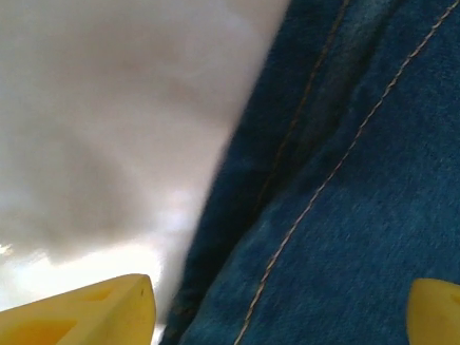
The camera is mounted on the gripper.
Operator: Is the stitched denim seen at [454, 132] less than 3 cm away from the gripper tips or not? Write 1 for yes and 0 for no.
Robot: 0
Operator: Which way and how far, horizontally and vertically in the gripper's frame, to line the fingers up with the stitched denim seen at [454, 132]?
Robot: right by 5.1 cm and up by 2.1 cm
